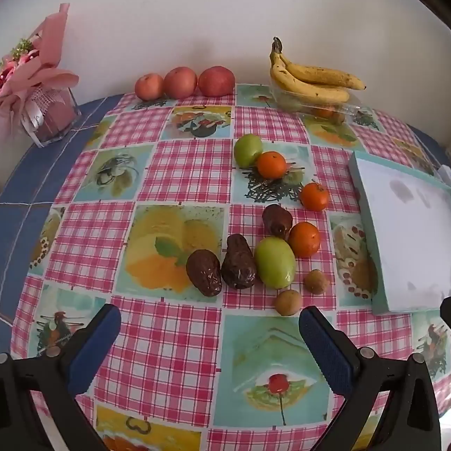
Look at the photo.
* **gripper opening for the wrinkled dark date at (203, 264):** 3 cm
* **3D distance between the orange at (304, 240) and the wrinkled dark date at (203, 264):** 10 cm
